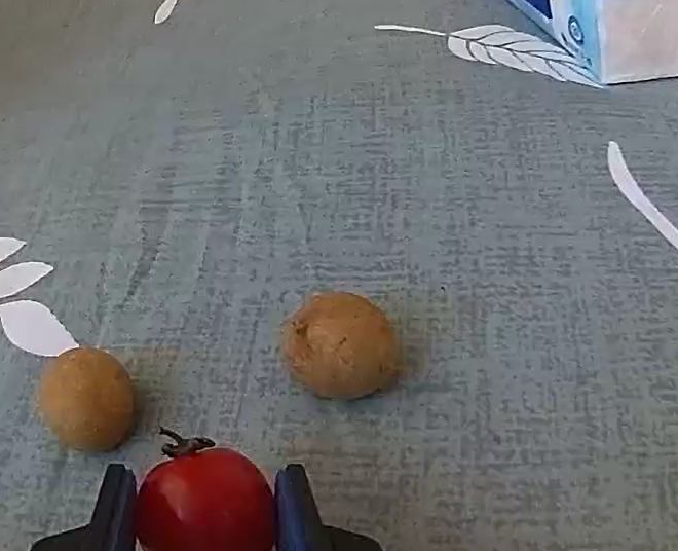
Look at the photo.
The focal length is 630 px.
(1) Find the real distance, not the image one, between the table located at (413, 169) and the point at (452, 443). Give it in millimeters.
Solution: It's about 101 mm.
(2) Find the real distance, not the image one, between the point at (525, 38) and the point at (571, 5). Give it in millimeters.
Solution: It's about 37 mm.
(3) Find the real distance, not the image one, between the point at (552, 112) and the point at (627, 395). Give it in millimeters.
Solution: It's about 119 mm.
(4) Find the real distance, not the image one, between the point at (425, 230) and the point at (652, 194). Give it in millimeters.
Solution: It's about 82 mm.
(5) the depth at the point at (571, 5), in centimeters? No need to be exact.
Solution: The point at (571, 5) sits about 23 cm away.
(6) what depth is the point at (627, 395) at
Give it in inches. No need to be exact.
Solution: 6 in, roughly.
